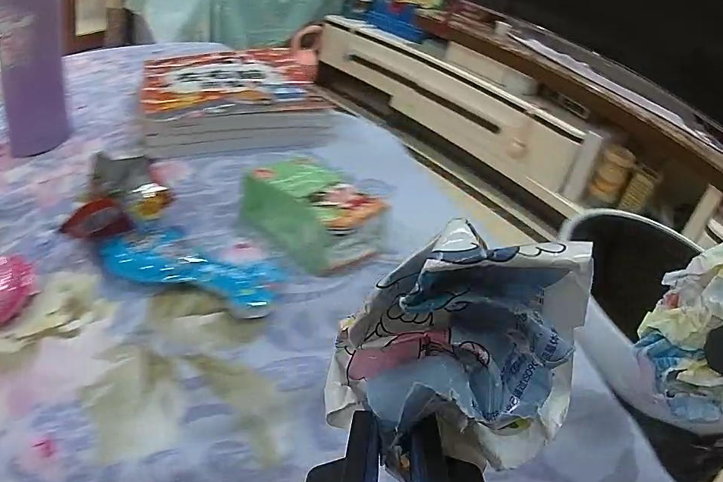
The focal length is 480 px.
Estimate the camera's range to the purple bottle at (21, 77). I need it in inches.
10.3in
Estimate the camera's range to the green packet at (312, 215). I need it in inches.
10.7in
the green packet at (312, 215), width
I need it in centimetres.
6.2cm
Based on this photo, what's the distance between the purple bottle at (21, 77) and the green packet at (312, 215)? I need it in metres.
0.279m
